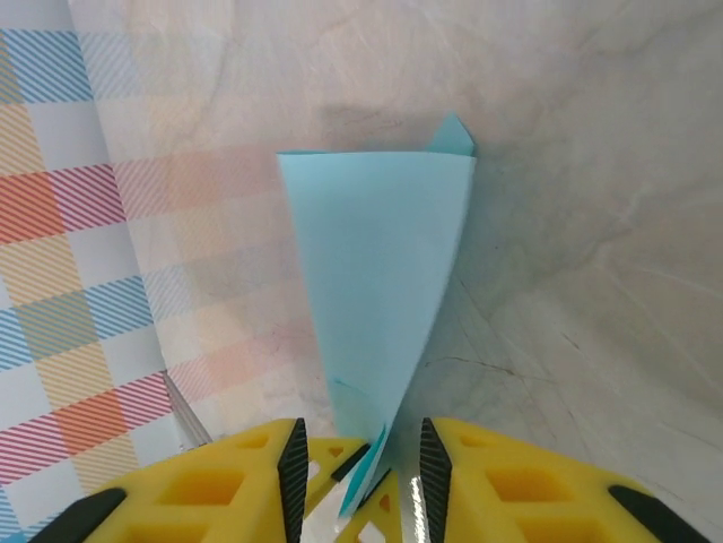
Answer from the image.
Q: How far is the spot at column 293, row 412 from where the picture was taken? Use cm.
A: ~28.2 cm
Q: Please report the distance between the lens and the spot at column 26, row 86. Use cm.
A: ~57.7 cm
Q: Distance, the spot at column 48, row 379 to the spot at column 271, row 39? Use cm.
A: ~68.8 cm
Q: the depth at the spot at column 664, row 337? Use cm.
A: ~9.1 cm
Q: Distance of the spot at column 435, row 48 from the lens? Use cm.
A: ~11.7 cm
